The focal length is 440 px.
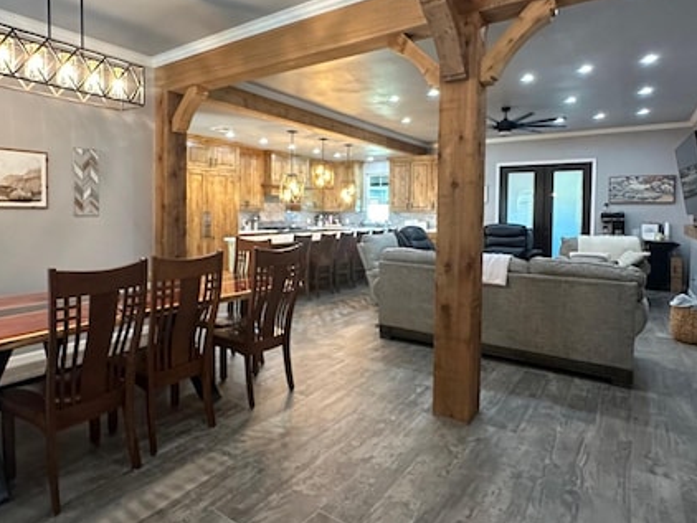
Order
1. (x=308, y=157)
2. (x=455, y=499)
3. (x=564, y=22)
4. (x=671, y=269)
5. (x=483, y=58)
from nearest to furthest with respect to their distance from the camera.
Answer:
1. (x=455, y=499)
2. (x=483, y=58)
3. (x=564, y=22)
4. (x=671, y=269)
5. (x=308, y=157)

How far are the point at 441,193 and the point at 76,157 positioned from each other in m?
3.15

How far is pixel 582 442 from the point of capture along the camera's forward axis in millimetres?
2604

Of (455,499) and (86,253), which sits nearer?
(455,499)

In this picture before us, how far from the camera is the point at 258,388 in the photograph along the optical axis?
3.26 meters

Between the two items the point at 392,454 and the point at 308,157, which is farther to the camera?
the point at 308,157

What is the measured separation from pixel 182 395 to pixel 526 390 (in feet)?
8.11

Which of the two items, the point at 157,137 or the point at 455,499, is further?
the point at 157,137

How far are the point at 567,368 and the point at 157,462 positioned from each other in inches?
121

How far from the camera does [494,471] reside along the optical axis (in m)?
2.31

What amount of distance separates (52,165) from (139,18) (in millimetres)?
1422

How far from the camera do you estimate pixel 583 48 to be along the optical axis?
3840 millimetres

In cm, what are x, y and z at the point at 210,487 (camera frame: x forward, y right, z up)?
(211, -65, -104)

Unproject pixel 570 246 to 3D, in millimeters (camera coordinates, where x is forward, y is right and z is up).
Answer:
(7480, 3687, 289)

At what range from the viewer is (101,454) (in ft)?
7.73

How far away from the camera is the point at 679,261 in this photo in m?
6.94

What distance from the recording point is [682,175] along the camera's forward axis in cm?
550

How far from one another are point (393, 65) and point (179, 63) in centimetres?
206

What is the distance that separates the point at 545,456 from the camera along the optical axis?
8.06 ft

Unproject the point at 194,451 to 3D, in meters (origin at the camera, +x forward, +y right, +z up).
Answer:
(2.41, -0.83, -1.00)

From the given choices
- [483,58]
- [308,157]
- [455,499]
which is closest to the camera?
[455,499]

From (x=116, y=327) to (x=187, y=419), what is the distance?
919mm

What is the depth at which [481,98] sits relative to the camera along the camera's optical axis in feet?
8.48
